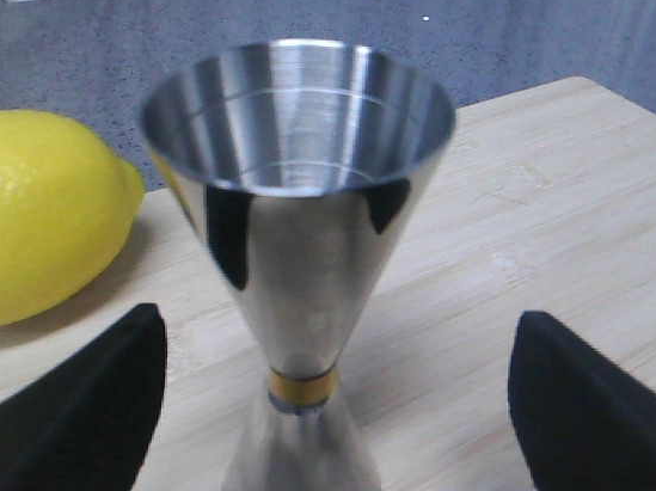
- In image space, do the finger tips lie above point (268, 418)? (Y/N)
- Y.
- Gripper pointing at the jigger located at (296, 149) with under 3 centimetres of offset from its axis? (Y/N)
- N.
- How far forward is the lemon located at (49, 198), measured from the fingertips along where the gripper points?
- 0.064 metres.
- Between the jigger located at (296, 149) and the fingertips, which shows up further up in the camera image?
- The jigger located at (296, 149).
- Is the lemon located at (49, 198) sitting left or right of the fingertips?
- Left.
